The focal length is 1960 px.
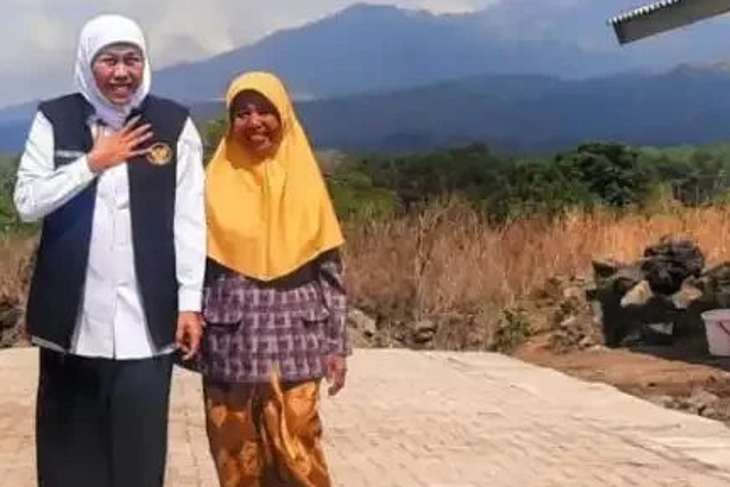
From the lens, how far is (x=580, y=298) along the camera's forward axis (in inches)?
865

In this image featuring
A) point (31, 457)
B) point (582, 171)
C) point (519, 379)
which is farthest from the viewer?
point (582, 171)

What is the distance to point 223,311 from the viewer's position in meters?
7.36

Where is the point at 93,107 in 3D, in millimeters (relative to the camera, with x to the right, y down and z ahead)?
(-986, -496, 7187)

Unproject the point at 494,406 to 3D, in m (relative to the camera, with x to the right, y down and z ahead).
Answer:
(0.97, 1.22, 14.72)

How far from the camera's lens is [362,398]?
50.1 feet

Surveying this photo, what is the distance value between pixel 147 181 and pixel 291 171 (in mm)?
607

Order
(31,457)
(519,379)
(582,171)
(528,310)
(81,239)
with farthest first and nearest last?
(582,171) > (528,310) > (519,379) > (31,457) > (81,239)

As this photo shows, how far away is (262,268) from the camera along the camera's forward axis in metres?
7.36

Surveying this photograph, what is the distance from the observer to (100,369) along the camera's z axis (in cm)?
712

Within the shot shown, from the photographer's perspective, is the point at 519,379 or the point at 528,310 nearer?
the point at 519,379

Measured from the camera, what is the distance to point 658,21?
1898 cm

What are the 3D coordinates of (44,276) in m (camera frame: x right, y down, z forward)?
(-1.15, 0.12, 7.12)

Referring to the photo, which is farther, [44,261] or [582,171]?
[582,171]

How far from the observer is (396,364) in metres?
18.8

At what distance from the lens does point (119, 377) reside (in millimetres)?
7067

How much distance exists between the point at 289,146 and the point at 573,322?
14232mm

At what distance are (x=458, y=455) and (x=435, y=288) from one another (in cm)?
1125

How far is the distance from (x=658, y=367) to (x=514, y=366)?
160cm

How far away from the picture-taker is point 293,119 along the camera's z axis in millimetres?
7470

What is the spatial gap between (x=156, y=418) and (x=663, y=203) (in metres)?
21.2

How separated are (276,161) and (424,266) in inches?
622

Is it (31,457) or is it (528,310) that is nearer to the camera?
(31,457)
